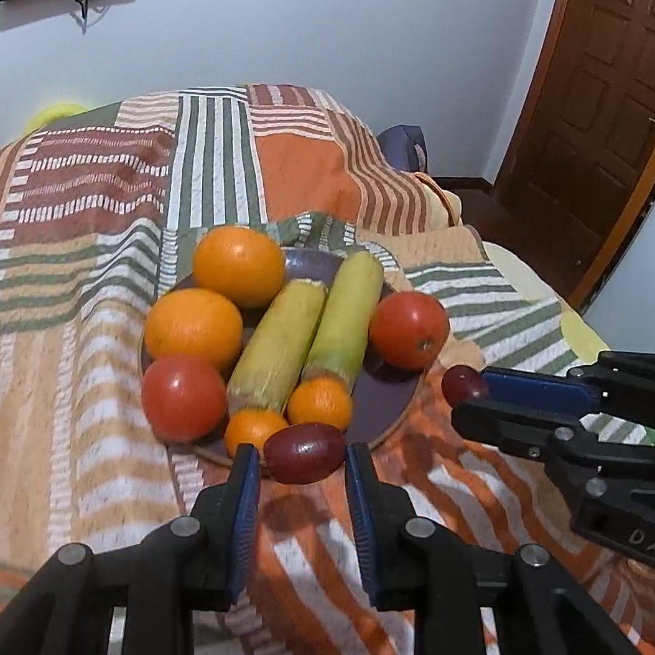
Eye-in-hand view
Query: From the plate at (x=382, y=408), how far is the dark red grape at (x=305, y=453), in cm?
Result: 12.4
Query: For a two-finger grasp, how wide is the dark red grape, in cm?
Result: 2.7
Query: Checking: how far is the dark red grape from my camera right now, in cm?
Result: 11.8
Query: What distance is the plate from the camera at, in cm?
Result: 23.2
